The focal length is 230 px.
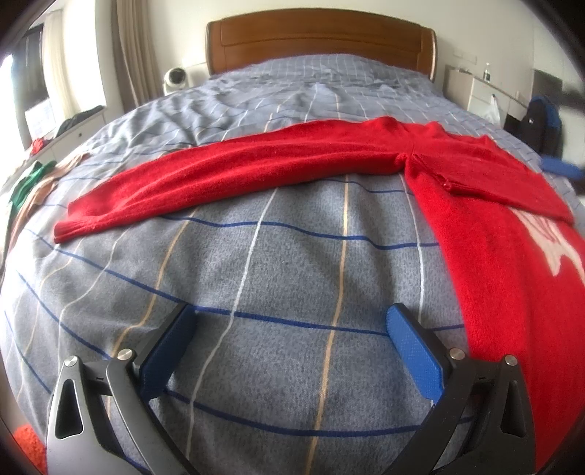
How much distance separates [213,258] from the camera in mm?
112

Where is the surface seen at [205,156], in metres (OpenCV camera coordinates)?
(-0.075, -0.075, 0.180)

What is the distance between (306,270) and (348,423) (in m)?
0.069

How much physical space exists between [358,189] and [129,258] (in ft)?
0.505

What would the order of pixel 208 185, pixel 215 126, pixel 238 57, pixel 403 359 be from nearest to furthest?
pixel 403 359 → pixel 208 185 → pixel 215 126 → pixel 238 57

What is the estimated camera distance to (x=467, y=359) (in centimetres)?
5.3

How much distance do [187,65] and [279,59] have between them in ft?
3.393

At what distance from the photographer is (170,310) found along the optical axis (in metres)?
0.091

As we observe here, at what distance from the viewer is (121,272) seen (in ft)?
0.340

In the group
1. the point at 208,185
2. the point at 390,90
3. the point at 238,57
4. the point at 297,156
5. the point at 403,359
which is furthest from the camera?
the point at 238,57

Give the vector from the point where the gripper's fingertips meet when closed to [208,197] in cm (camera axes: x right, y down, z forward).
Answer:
(-5.4, -6.4, 0.9)

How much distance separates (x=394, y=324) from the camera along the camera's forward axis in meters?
0.081

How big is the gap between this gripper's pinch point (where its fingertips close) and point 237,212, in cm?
6.2

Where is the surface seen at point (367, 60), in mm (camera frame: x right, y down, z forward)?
(497, -1179, 1041)

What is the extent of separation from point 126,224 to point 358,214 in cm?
15.8

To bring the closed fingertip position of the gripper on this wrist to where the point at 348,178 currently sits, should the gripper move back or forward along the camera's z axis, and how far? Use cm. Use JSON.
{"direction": "forward", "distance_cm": 2.4}

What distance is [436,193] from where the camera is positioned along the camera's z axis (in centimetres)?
13.6

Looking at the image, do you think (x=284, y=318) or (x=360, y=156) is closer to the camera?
(x=284, y=318)

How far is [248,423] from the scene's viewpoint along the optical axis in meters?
0.061

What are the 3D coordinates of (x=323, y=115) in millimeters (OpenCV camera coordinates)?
(50, -191, 299)

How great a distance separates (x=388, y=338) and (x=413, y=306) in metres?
0.019

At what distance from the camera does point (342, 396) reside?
0.219 ft

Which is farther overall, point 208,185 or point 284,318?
point 208,185

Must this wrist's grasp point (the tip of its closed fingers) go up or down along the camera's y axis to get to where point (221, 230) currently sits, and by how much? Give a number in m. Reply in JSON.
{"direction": "up", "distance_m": 0.042}

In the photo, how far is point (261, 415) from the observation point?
0.063 m

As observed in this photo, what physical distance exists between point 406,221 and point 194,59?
2288mm

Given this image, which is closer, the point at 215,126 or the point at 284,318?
the point at 284,318
